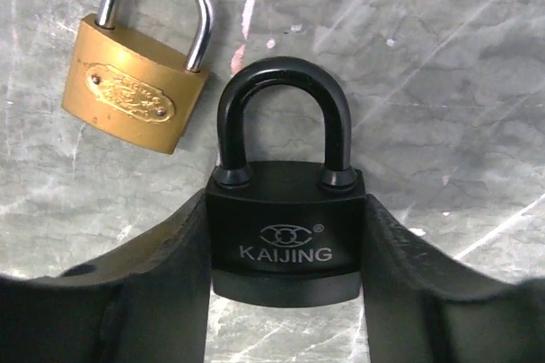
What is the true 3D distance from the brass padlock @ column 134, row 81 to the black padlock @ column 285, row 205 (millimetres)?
Straight line: 58 mm.
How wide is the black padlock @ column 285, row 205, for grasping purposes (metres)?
It measures about 0.051 m.
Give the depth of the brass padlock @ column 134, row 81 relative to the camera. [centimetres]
The brass padlock @ column 134, row 81 sits about 11.3 cm away.
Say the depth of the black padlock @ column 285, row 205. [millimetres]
Depth: 120 mm.
